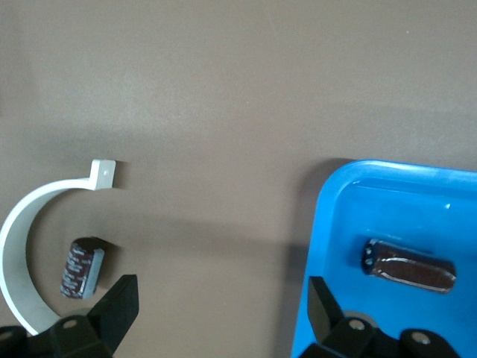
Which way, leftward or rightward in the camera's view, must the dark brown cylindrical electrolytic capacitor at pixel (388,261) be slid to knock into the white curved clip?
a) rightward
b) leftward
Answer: b) leftward
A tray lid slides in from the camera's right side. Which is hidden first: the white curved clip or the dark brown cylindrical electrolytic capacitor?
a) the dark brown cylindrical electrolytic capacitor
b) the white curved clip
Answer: a) the dark brown cylindrical electrolytic capacitor
